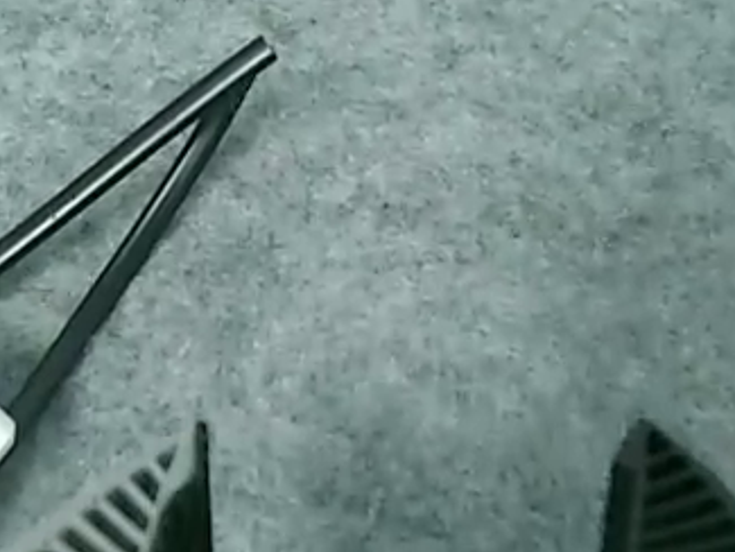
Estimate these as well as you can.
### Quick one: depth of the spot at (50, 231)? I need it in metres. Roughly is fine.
Approximately 0.16 metres

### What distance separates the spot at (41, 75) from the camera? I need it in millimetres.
Approximately 178 millimetres

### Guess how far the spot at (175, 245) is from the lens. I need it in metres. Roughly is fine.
Approximately 0.17 metres

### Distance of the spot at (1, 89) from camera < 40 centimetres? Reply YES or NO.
YES

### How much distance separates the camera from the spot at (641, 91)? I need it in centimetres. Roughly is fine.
Approximately 19 centimetres

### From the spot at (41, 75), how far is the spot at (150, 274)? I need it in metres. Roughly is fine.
Approximately 0.04 metres

